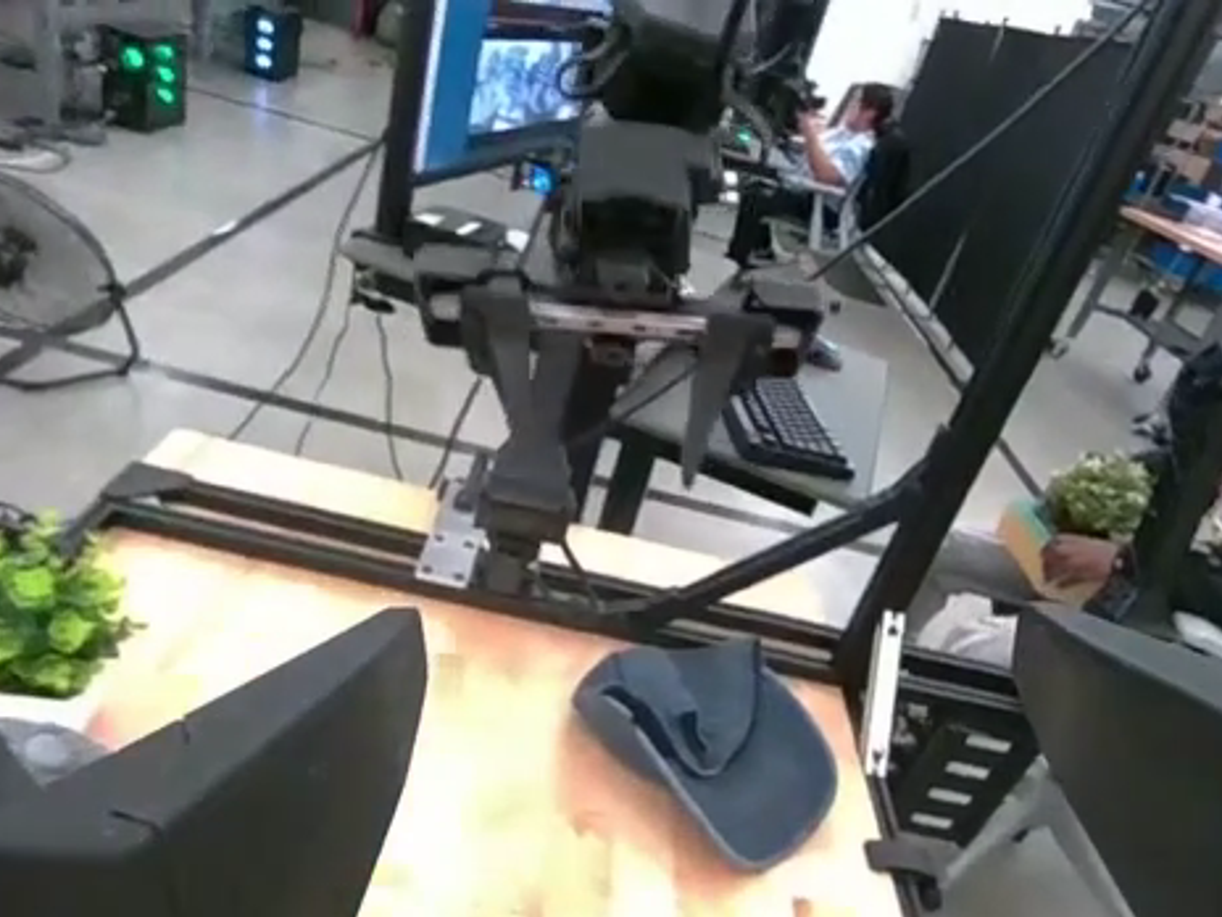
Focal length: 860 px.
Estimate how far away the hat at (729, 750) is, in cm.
74.3
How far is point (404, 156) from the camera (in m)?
1.060
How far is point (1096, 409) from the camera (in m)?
4.596
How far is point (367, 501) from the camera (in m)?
0.900
